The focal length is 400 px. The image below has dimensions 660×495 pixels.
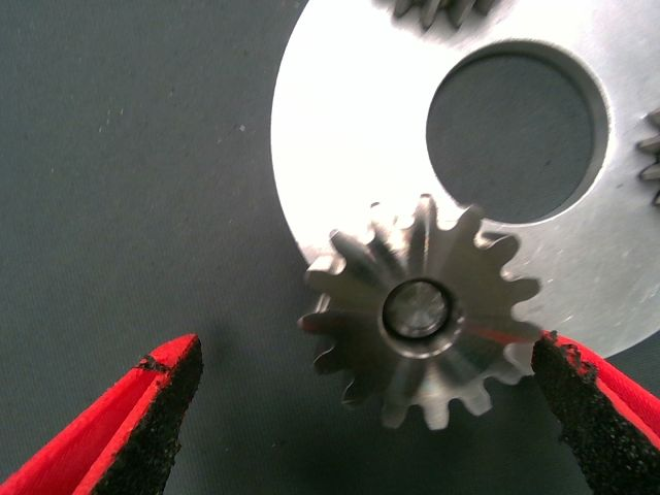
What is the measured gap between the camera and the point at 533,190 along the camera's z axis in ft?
0.394

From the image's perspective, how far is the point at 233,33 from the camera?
12.1 cm

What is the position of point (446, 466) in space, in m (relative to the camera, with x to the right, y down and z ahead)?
(0.036, 0.073, 0.128)

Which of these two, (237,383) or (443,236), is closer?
(443,236)

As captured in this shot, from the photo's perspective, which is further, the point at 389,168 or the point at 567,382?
the point at 389,168

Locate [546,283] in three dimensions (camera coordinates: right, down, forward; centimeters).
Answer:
(6.3, 1.2, 11.7)

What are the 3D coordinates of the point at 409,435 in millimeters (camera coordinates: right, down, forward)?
(24, 63, 128)

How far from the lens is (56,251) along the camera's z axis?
127 mm

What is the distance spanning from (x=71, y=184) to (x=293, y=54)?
3.21 inches

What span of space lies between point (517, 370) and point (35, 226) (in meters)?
0.147

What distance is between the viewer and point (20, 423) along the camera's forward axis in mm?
131

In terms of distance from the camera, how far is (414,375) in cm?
8.6

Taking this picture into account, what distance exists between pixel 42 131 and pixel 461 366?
5.58 inches

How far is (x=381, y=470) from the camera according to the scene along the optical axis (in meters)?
0.129

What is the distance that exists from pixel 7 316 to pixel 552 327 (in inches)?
6.83

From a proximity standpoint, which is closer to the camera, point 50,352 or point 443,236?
point 443,236

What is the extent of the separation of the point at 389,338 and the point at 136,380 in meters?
0.052

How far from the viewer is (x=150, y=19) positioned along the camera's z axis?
122 mm

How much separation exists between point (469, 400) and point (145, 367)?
6.9 centimetres

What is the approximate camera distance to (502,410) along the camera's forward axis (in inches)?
4.95

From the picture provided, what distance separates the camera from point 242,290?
126mm
